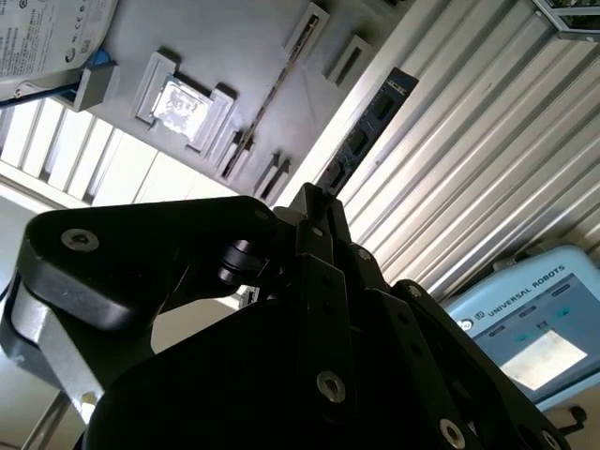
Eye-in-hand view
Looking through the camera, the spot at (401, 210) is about 0.346 m away.
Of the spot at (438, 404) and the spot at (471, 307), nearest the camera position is the spot at (438, 404).
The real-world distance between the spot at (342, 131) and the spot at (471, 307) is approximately 0.209 m.
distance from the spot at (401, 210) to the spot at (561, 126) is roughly 0.147 m
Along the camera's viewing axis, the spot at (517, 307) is 0.357 m out.
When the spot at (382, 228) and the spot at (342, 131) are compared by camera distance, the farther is the spot at (382, 228).
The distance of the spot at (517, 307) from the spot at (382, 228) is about 0.153 m.
